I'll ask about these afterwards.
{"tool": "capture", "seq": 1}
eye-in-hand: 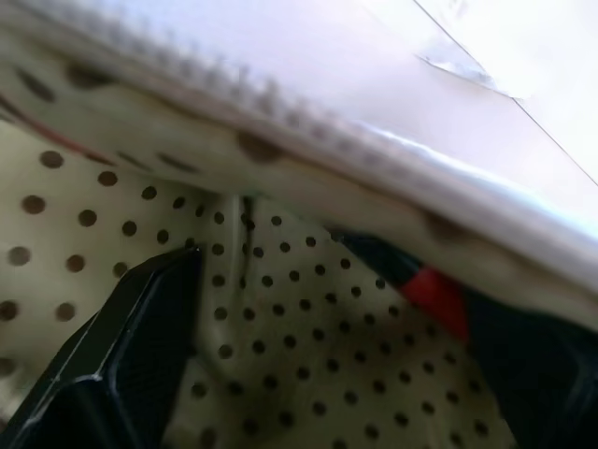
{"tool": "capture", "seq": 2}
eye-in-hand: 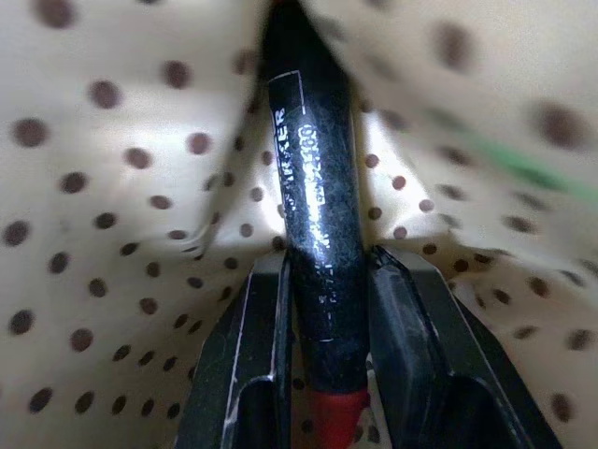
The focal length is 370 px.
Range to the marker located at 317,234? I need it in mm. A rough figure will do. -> About 84 mm.
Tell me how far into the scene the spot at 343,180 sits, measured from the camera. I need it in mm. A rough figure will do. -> About 84 mm.
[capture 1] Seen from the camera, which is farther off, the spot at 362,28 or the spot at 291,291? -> The spot at 362,28.
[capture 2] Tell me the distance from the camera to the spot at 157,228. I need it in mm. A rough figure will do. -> About 83 mm.
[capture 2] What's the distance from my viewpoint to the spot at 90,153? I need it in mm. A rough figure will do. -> About 67 mm.
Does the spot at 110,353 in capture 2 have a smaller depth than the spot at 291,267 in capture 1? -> Yes.
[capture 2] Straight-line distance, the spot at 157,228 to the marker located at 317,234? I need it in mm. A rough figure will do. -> About 36 mm.
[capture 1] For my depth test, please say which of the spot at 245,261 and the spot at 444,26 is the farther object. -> The spot at 444,26.
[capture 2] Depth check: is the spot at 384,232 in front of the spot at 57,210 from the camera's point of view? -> No.
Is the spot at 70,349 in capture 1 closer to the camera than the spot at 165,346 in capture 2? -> Yes.
